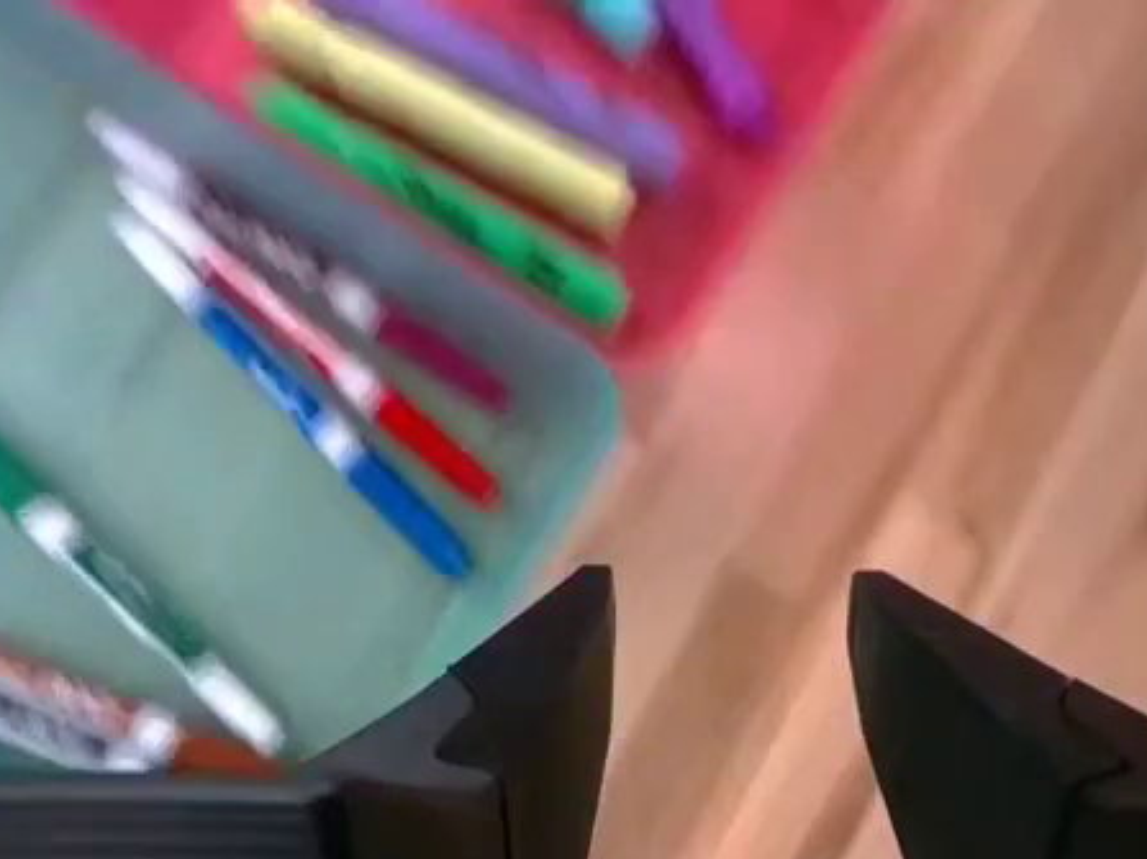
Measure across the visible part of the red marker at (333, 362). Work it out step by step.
True size ~ 13.7 cm
Opposite edges: (116, 181), (496, 498)
Size in the image = sqrt((496 - 116)**2 + (498 - 181)**2) = 495 px
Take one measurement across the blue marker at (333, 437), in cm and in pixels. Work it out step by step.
True size ~ 14.1 cm
Opposite edges: (117, 216), (465, 572)
Size in the image = sqrt((465 - 117)**2 + (572 - 216)**2) = 498 px
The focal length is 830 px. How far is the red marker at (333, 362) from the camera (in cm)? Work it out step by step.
Depth = focal length * true size / size in the image = 830 * 13.7 / 495 = 23.0 cm
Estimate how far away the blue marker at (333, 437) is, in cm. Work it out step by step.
Depth = focal length * true size / size in the image = 830 * 14.1 / 498 = 23.5 cm
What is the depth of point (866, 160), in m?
0.282
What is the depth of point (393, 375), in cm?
24.7
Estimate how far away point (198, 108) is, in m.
0.224
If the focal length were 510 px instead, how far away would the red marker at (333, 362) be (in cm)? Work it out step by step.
Depth = focal length * true size / size in the image = 510 * 13.7 / 495 = 14.1 cm
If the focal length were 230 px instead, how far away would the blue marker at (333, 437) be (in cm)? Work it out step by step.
Depth = focal length * true size / size in the image = 230 * 14.1 / 498 = 6.5 cm
